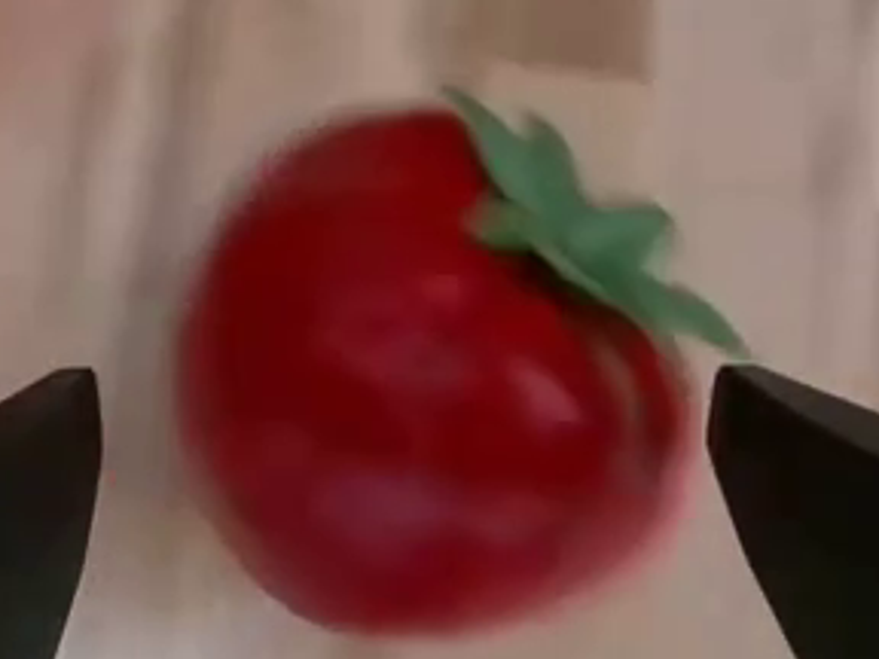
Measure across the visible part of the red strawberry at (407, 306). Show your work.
Real span ≈ 6.4 cm
Edge pixels: (310, 136), (572, 594)
Span in pixels = √((572 - 310)² + (594 - 136)²) = 528 px
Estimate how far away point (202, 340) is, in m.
0.125
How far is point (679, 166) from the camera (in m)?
0.181
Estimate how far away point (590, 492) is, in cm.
10.9
